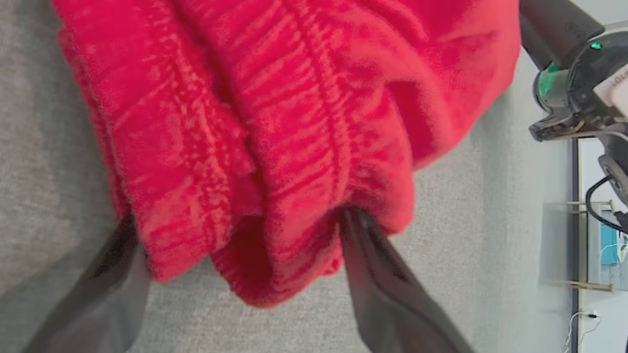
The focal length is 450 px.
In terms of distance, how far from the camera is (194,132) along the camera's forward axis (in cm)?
7.7

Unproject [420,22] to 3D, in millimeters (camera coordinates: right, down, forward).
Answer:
(21, -30, 94)

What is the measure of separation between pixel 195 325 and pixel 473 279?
25.4cm

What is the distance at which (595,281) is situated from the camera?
2971 mm

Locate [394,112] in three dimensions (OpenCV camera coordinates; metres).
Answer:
(0.015, -0.013, 0.093)

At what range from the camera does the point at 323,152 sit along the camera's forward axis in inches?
3.39

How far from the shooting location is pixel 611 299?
294.0 cm

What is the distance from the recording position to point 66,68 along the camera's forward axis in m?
0.079

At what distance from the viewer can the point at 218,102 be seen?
3.13 inches

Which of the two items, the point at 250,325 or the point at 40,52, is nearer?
the point at 40,52

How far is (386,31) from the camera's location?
87 mm

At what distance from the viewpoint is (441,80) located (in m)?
0.104

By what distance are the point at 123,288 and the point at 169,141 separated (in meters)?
0.027

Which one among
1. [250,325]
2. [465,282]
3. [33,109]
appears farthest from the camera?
[465,282]

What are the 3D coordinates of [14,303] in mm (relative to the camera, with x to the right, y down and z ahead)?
(-56, 24, 74)

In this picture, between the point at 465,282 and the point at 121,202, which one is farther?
the point at 465,282

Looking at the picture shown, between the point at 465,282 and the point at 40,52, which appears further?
the point at 465,282

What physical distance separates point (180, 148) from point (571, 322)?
346.3cm

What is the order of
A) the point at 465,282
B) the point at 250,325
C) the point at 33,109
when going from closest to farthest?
the point at 33,109, the point at 250,325, the point at 465,282

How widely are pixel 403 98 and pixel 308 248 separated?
38 millimetres

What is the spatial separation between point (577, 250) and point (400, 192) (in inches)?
133.92

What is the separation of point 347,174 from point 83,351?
57 mm

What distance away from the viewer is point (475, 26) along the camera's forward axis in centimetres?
10.0
